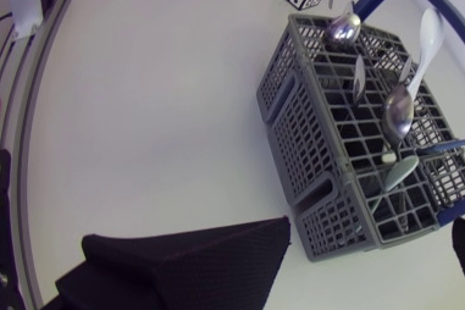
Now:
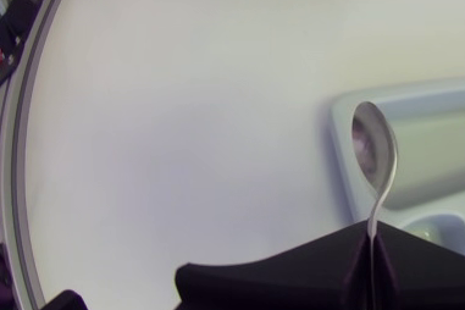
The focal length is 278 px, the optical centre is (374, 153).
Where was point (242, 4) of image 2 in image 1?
[323, 290]
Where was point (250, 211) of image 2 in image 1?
out of view
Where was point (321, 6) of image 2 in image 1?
[386, 282]
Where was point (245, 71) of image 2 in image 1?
out of view
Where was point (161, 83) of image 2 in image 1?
out of view
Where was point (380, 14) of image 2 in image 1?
[423, 275]
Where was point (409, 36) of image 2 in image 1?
[441, 290]
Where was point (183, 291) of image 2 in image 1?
on the gripper
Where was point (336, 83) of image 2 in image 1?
out of view
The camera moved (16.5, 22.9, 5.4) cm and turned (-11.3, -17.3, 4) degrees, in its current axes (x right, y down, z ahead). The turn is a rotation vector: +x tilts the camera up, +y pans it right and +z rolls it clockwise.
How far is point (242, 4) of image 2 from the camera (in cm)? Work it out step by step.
In image 1: (323, 290)
Lens distortion: too large to triangulate
Depth ≈ 21.9 cm
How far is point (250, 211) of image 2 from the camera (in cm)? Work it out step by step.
In image 1: out of view, so can't triangulate
Depth ≈ 17.1 cm
